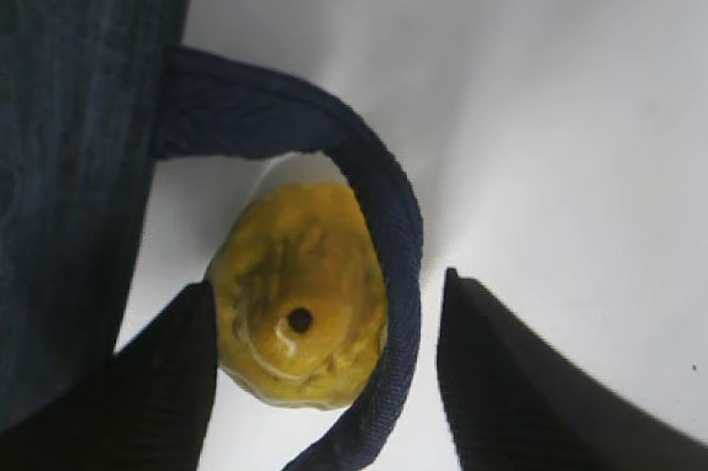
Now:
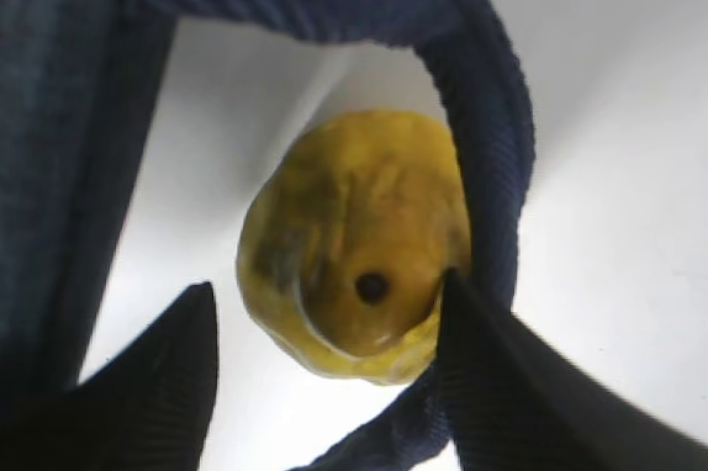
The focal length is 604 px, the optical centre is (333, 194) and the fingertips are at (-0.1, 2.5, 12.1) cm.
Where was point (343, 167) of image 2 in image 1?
[278, 230]
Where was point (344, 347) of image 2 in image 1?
[285, 368]
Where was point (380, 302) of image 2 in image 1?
[308, 330]
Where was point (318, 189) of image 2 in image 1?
[260, 249]
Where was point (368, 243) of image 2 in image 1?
[297, 287]
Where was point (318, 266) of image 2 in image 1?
[260, 308]
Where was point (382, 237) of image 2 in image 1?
[308, 282]
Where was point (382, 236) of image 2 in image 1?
[308, 281]
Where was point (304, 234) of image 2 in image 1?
[249, 286]
